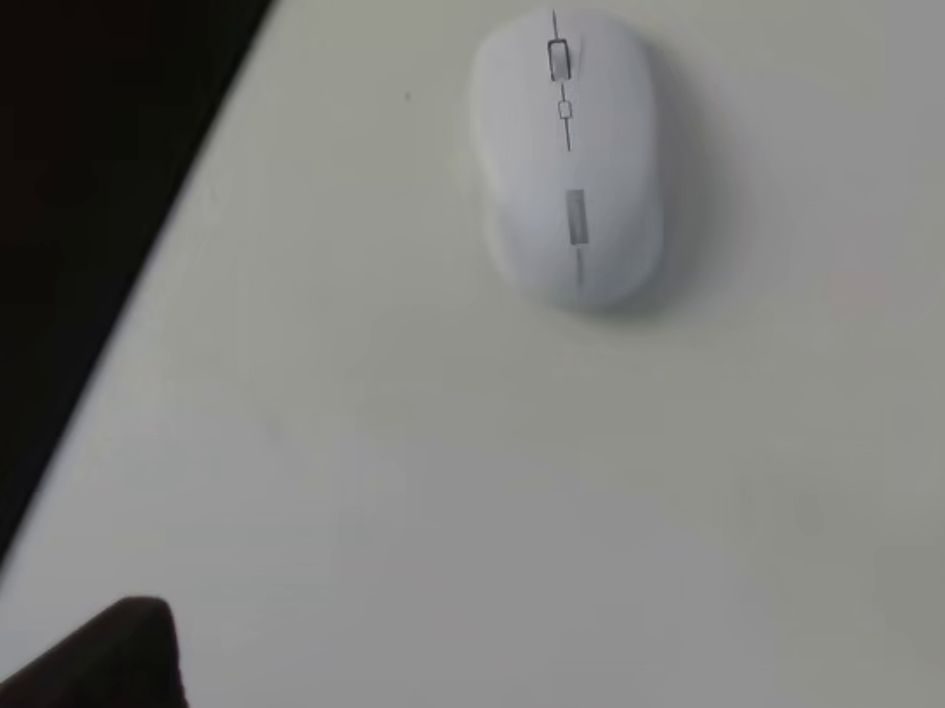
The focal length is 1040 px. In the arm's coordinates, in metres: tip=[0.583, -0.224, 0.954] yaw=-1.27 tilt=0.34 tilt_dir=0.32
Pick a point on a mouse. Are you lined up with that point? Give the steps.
Mouse: at (567, 154)
Spot straight below the gripper: (564, 412)
Error right in the image ≈ 0.001 m
Error up in the image ≈ 0.084 m
Image right, in the arm's axes = (cos(yaw), sin(yaw)) = (cos(-1.27), sin(-1.27)) = (0.296, -0.955)
Image up, in the arm's axes = (-sin(yaw), cos(yaw)) = (0.955, 0.296)
Move = error right × image right + error up × image up = 0.001 × (0.296, -0.955) + 0.084 × (0.955, 0.296) = (0.081, 0.024) m
Goal = tip + move = (0.583, -0.224) + (0.081, 0.024) = (0.664, -0.200) m
Distance to move = √(0.081² + 0.024²) = 0.084 m
Lined up (within 0.02 m)? 0.084 ≥ 0.02, so no
